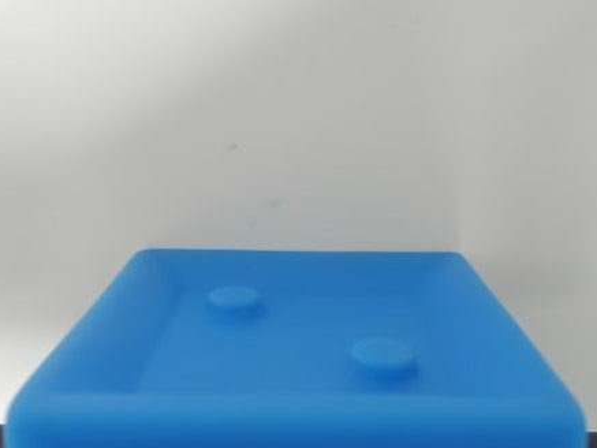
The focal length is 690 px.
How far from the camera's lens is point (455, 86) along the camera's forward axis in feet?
0.345

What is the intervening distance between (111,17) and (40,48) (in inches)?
0.46

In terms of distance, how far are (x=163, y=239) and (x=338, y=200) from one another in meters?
0.029

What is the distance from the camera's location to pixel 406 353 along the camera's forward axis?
0.076 m

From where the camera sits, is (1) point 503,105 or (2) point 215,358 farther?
(1) point 503,105

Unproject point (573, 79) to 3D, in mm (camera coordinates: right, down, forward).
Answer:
(41, -21, 104)

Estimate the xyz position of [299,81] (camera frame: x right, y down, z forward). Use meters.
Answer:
(0.000, -0.021, 0.106)

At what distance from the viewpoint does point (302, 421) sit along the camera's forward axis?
6.7cm

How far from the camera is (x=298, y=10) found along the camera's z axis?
103mm

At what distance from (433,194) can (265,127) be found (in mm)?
28

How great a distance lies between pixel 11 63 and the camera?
0.106m

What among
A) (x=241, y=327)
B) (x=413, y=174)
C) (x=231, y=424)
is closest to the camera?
(x=231, y=424)

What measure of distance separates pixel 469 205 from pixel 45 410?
70mm

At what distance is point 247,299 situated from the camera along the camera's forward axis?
91mm

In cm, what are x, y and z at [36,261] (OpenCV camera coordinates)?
(-4.3, 0.6, 11.4)

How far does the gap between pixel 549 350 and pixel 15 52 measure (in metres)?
0.097

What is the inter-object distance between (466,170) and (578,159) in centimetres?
1.7

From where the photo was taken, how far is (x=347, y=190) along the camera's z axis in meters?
0.109

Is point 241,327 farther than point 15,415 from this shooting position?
Yes

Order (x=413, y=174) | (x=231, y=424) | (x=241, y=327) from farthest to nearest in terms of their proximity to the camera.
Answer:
(x=413, y=174) > (x=241, y=327) > (x=231, y=424)

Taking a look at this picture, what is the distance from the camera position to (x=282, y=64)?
0.345 ft

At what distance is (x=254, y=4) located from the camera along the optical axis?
0.103m

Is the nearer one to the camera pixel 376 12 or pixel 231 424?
pixel 231 424
